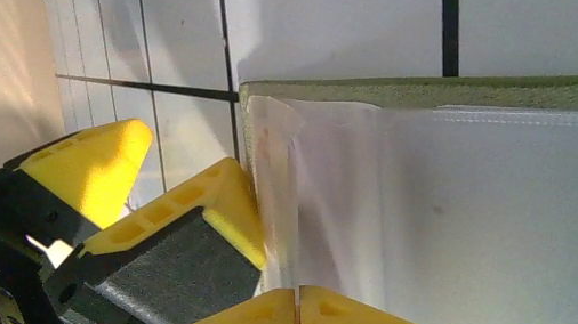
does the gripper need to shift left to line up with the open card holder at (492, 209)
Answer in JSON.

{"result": false}

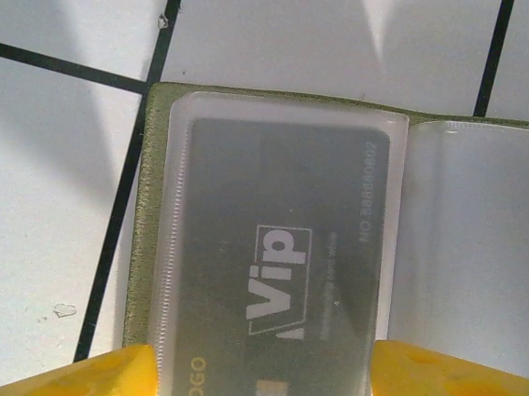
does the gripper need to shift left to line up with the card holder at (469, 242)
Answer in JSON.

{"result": false}

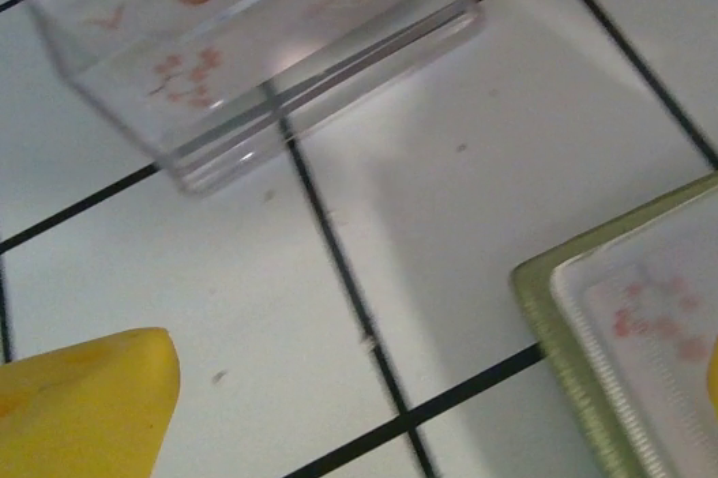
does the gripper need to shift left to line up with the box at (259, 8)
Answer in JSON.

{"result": true}

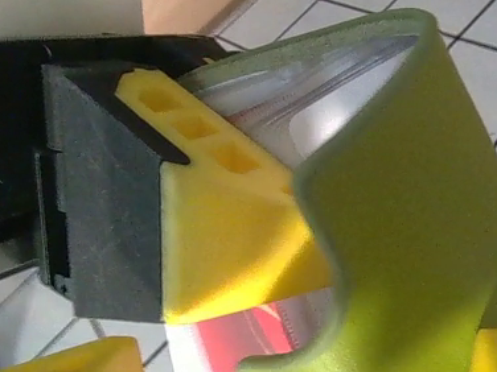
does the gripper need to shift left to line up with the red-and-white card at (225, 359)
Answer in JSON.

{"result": true}

